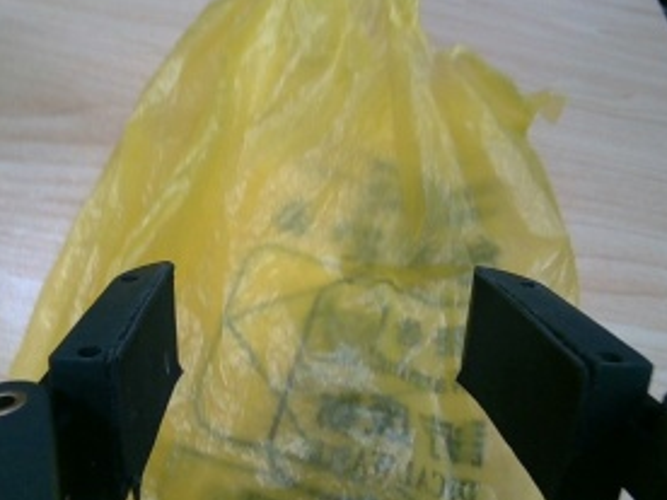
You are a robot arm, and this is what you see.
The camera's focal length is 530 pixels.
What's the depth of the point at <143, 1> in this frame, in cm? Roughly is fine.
About 25 cm
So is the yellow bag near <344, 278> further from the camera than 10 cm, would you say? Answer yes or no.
Yes
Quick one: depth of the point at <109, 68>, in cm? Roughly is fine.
About 22 cm
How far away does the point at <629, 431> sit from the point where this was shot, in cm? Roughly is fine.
About 7 cm
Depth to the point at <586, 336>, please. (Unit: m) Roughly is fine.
About 0.08 m
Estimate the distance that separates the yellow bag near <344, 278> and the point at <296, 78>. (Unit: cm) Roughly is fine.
About 8 cm
